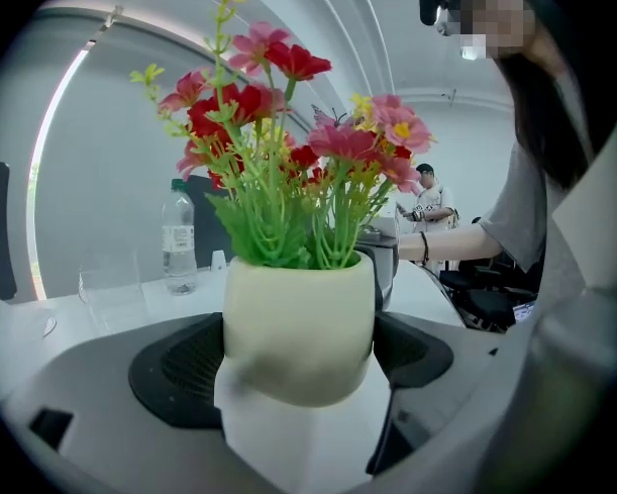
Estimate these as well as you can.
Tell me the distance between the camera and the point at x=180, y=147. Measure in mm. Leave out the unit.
417
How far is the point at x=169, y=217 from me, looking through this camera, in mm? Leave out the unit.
217
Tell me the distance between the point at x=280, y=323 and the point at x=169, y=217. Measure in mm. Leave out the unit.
298
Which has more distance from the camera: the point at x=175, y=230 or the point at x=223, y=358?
point at x=175, y=230
